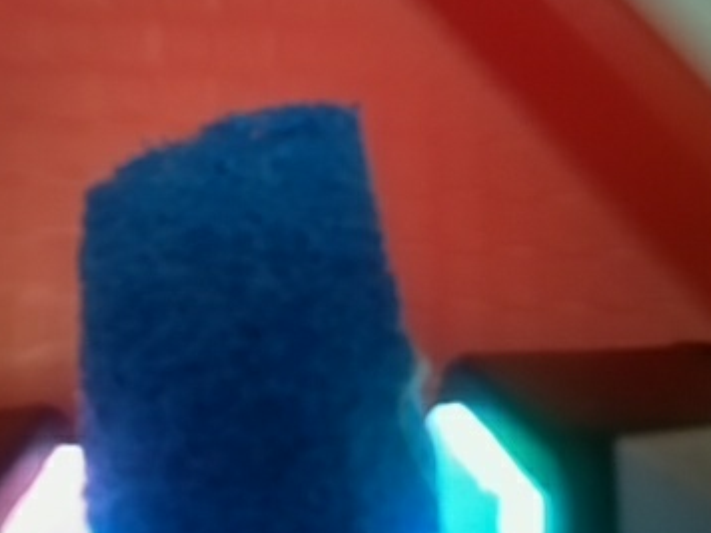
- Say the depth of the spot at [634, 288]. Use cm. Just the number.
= 10.7
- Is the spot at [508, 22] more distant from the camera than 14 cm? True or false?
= False
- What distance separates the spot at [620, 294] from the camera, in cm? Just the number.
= 10.7
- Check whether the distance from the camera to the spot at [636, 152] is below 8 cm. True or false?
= False
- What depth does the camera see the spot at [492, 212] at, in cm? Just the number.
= 10.2
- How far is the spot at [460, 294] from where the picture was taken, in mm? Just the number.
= 100
